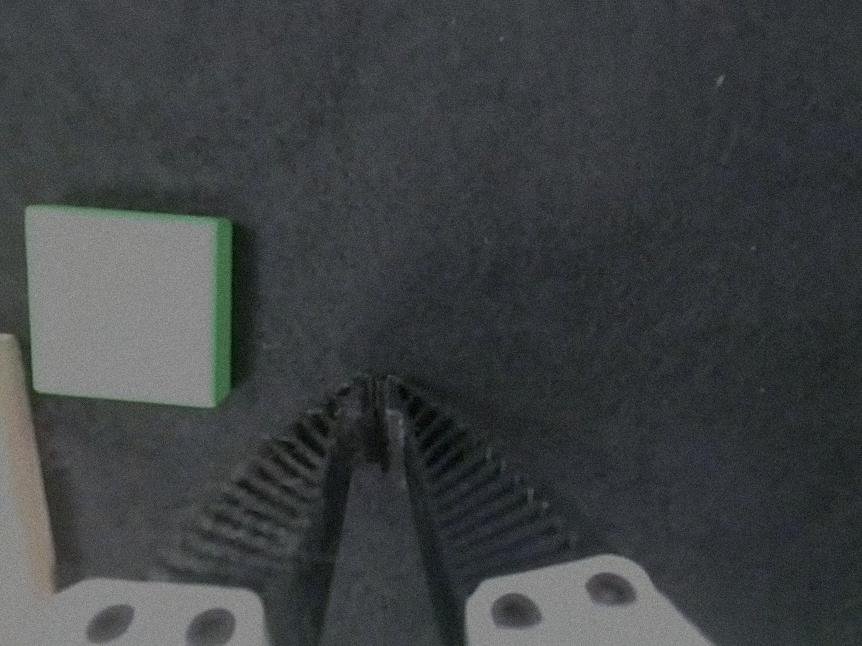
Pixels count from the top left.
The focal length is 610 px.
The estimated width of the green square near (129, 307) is 3.7 centimetres.
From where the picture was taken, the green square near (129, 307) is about 11.4 centimetres away.
